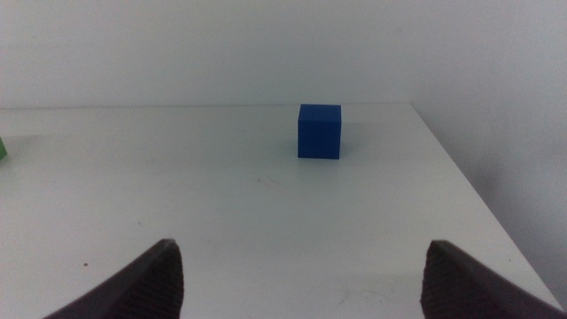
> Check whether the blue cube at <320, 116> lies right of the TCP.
yes
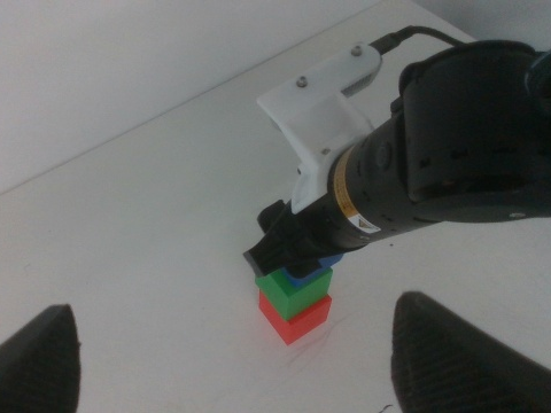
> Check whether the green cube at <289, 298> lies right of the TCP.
yes
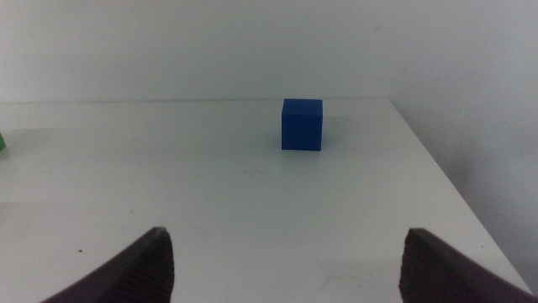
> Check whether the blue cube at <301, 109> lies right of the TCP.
yes
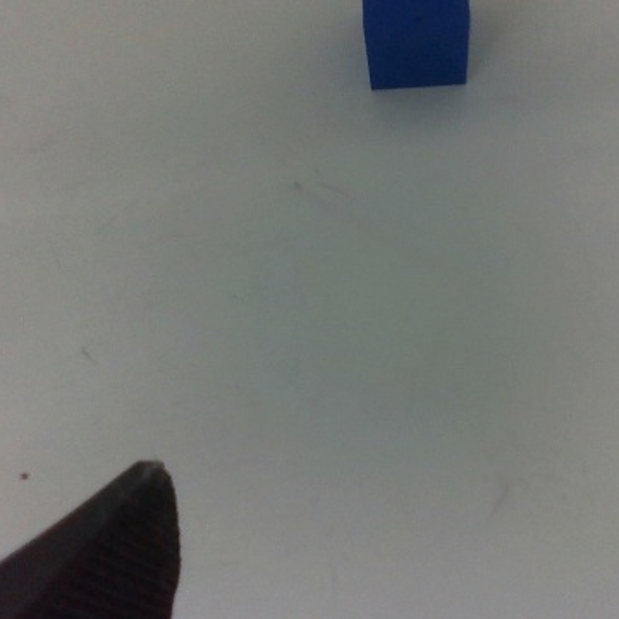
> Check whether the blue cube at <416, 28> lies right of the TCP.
yes
